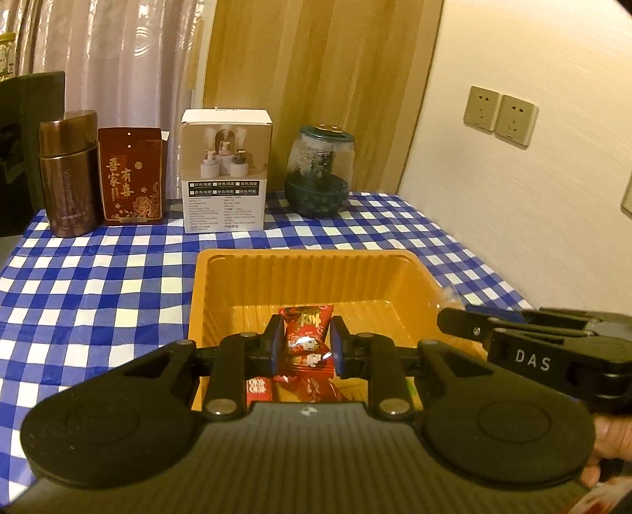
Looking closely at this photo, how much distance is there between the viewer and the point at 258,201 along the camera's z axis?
46.1 centimetres

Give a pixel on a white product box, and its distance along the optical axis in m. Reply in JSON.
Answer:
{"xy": [225, 170], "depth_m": 0.416}

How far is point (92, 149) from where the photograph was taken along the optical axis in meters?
0.35

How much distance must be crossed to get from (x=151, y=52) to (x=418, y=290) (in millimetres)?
1341

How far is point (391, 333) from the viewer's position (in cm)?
34.2

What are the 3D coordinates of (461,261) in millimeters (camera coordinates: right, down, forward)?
(302, 22, 524)

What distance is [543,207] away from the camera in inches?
15.68

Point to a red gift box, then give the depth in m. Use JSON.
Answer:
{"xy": [130, 178], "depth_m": 0.393}

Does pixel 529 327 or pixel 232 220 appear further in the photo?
pixel 232 220

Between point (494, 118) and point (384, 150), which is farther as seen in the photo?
point (384, 150)

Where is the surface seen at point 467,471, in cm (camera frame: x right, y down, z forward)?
(2.9, 4.0, 3.6)

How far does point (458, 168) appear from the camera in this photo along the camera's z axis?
1.887ft

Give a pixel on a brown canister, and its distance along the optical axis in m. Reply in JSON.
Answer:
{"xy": [69, 178], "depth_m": 0.332}

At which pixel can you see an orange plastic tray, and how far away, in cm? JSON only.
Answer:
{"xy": [300, 277], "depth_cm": 34.9}

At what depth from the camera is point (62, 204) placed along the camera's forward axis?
33.9cm

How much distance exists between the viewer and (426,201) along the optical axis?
678 millimetres

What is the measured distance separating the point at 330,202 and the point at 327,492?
1.721 ft

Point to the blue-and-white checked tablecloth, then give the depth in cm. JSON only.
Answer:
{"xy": [99, 285], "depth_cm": 31.1}

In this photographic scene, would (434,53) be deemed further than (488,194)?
Yes

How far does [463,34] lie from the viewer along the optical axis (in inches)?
18.50

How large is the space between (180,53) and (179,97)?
0.21m

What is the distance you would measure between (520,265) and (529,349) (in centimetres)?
46.5

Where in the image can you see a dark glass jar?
(318, 170)
